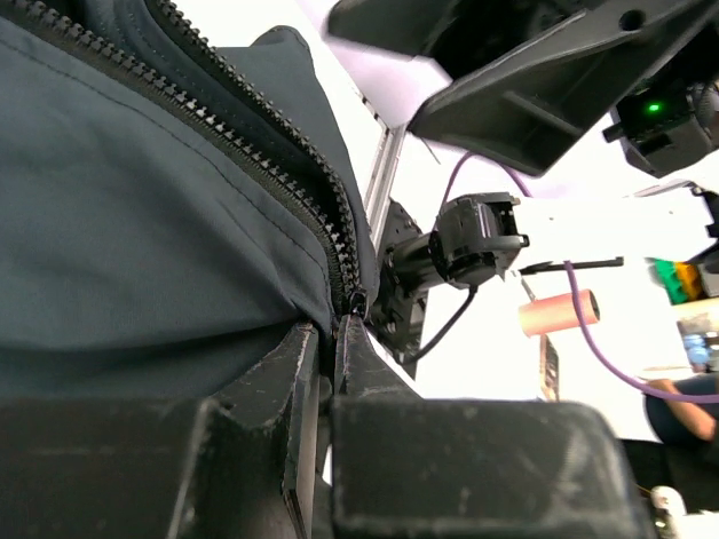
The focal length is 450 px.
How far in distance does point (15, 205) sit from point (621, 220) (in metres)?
0.478

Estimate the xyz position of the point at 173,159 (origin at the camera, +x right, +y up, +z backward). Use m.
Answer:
(-0.054, 0.032, -0.129)

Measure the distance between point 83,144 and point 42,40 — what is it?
3.5 centimetres

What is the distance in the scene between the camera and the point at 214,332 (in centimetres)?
13.2

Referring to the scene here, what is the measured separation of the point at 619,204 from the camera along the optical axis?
0.450m

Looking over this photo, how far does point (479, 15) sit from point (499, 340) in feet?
2.053

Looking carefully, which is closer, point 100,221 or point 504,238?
point 100,221

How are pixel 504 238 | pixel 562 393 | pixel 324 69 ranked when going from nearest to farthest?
pixel 504 238
pixel 324 69
pixel 562 393

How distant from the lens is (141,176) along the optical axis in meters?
0.128

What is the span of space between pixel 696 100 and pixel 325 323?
25.6 cm

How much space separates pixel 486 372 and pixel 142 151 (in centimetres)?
62.8

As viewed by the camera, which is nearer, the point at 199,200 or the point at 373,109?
the point at 199,200

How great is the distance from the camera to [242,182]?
0.449 ft

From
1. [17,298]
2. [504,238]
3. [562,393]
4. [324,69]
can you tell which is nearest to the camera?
[17,298]

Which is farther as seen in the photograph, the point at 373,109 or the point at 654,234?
the point at 373,109

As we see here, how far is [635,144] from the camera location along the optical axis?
277 millimetres

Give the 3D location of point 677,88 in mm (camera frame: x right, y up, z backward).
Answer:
(177, 101, -253)

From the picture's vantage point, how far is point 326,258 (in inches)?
5.81

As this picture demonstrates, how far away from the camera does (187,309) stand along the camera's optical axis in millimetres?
131

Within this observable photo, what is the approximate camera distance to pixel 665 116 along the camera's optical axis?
26.2 cm

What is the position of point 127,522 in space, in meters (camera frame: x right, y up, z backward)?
(-0.015, -0.017, -0.029)

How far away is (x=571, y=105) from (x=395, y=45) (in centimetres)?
8.0

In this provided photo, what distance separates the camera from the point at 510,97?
165 mm
